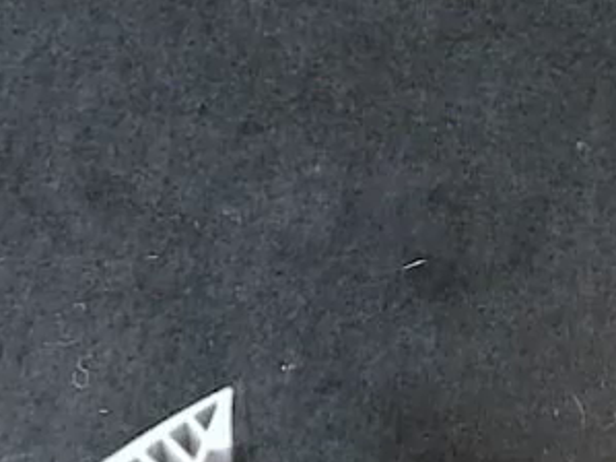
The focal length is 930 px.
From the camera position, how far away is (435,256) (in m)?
0.172

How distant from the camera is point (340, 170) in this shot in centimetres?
18.0

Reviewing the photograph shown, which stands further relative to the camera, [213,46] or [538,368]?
[213,46]

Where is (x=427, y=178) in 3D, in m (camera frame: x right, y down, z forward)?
(0.023, -0.010, 0.178)

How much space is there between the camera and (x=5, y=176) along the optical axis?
0.602ft

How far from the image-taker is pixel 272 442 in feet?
0.527

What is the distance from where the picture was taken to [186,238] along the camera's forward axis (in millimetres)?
176

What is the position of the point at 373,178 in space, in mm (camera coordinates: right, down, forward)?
(13, -10, 179)

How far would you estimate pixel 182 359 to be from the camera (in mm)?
167

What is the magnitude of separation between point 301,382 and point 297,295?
16 mm

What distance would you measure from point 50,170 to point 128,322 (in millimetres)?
36

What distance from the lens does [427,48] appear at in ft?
0.623

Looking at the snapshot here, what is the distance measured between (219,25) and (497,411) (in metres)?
0.095

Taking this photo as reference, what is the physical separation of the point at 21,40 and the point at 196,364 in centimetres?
8.0

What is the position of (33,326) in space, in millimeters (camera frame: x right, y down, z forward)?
(-50, 18, 171)

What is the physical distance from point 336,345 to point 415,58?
2.41 inches

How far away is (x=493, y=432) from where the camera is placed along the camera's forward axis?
16.0cm

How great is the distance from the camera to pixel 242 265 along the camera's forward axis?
17.4cm

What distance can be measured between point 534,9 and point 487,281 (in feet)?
0.195

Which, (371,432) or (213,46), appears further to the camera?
(213,46)
